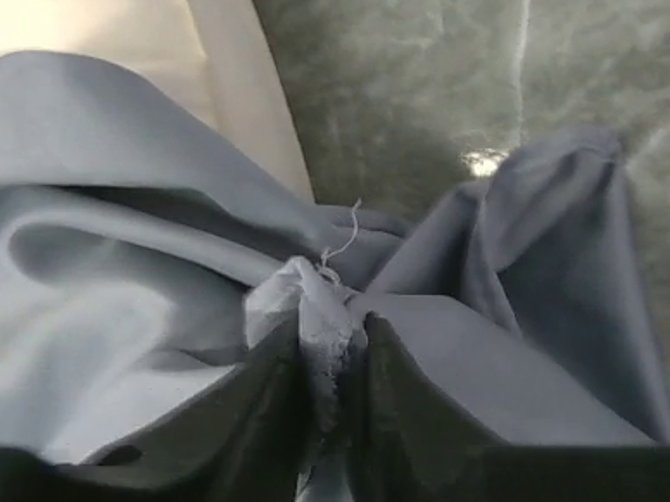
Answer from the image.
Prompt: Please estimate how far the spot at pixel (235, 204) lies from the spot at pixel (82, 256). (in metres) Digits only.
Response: 0.048

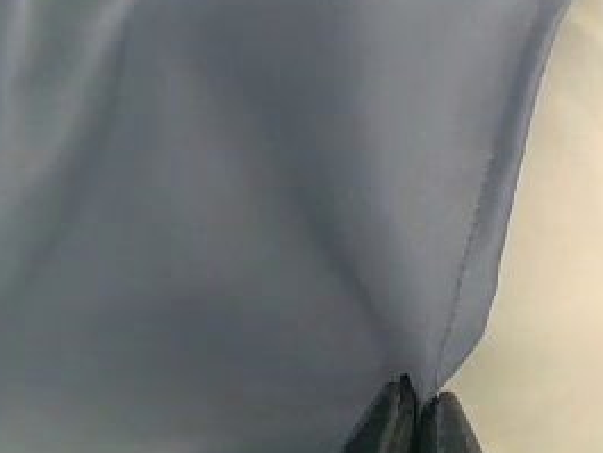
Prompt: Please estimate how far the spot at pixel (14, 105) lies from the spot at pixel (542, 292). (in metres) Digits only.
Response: 0.116

